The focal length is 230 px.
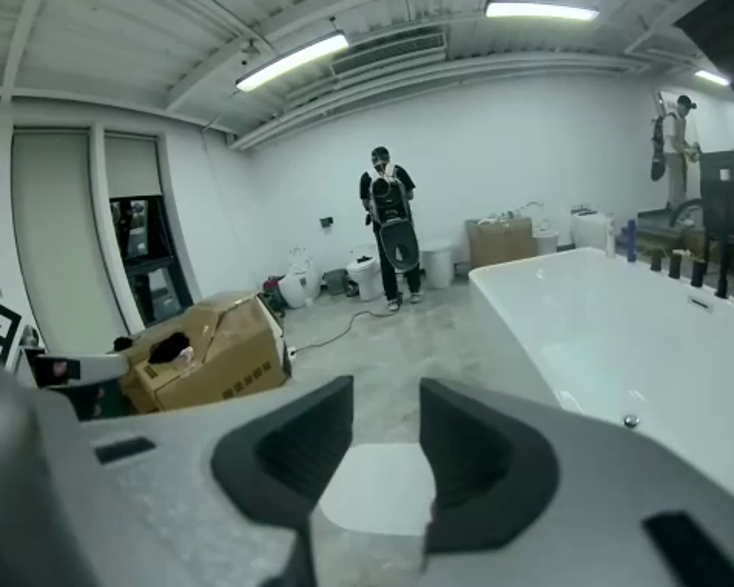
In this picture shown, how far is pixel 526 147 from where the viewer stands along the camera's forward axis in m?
2.29

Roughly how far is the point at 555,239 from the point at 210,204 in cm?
420.0

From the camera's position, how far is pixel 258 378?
1.35 meters

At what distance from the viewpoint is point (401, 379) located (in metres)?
1.33

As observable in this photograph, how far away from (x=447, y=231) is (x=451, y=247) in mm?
625

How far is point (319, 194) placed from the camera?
10.379 ft

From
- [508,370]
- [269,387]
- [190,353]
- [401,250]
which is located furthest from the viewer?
[401,250]

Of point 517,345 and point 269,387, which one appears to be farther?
point 269,387

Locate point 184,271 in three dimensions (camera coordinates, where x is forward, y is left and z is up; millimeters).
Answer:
(2356, 2132, 202)

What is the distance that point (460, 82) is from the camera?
7.010 ft

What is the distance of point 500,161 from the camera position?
2.45 m

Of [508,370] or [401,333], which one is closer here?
[508,370]

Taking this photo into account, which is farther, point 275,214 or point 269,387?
point 275,214

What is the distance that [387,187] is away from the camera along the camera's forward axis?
80.58 inches

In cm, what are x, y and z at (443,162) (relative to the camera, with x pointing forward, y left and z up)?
(263.9, -98.5, 170.4)

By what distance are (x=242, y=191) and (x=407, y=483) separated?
3705 millimetres

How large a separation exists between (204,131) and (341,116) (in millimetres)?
1878

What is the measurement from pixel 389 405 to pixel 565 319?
3.253 feet

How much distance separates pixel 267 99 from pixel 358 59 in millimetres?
1372

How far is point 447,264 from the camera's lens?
2456 millimetres

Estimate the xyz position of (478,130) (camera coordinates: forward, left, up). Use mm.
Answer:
(2374, -1437, 2108)

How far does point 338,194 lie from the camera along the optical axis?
3.11 meters

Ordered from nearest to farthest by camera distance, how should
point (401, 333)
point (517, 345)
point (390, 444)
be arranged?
point (517, 345)
point (390, 444)
point (401, 333)
